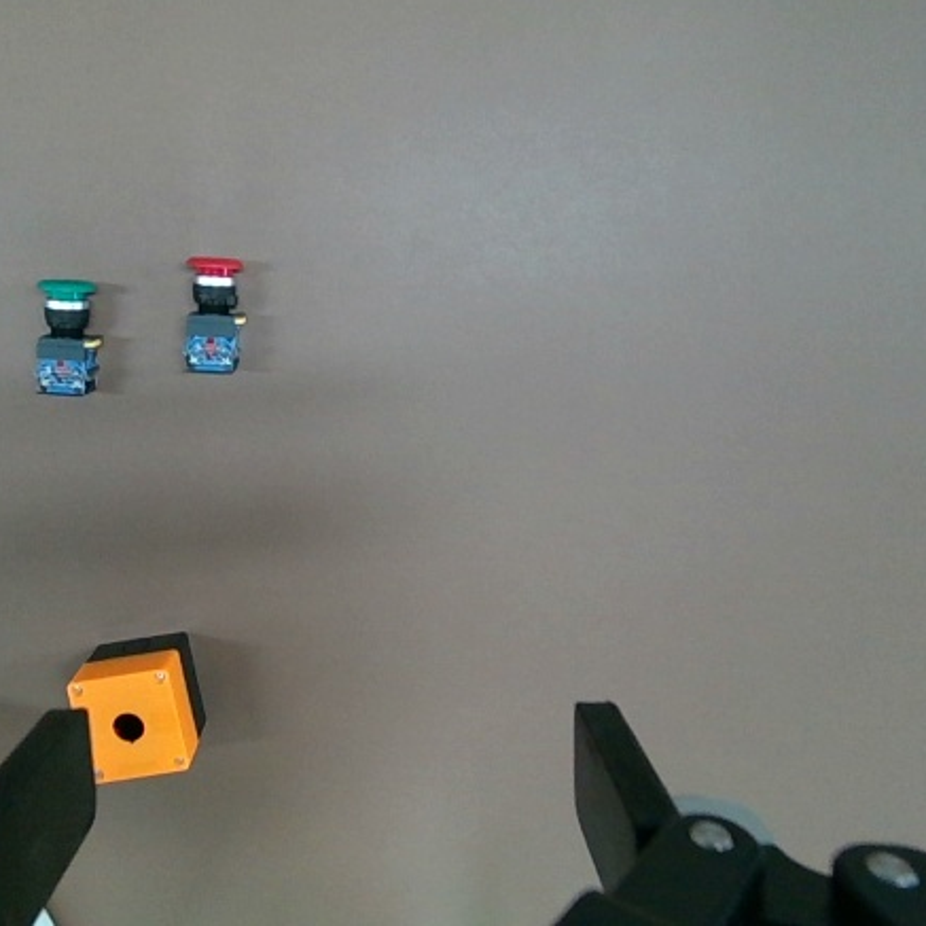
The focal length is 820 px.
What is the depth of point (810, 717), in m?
0.647
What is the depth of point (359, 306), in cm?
58.6
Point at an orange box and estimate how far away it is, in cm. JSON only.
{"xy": [136, 687], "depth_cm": 56.5}
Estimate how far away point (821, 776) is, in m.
0.656
